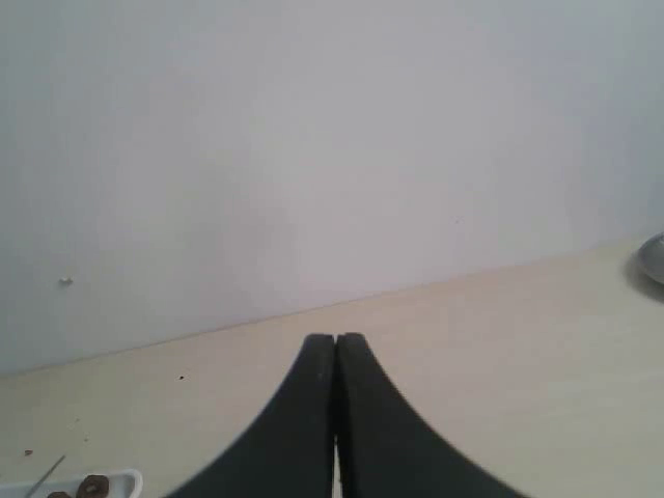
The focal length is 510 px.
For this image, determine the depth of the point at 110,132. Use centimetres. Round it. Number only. 62
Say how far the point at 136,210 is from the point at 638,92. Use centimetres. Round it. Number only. 63
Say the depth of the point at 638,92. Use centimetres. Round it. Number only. 61
